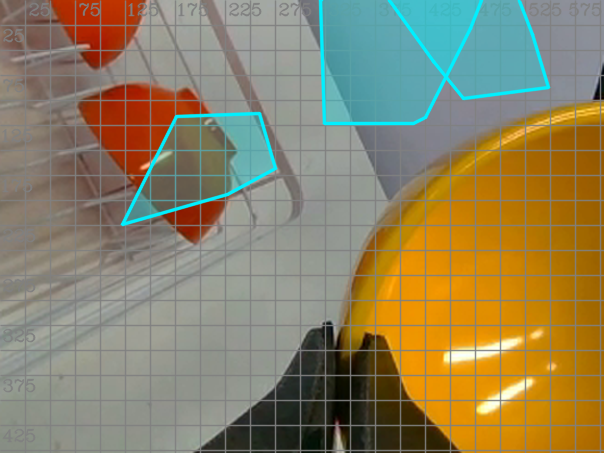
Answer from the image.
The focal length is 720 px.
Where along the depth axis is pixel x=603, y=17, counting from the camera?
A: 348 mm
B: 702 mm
B
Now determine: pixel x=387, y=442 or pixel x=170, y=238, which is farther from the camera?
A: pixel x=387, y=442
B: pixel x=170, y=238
B
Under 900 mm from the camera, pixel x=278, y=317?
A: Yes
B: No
A
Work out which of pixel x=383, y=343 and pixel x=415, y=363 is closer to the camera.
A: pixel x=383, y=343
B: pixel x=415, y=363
A
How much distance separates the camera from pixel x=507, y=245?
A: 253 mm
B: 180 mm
B
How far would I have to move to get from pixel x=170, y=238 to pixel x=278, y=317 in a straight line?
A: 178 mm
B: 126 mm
B
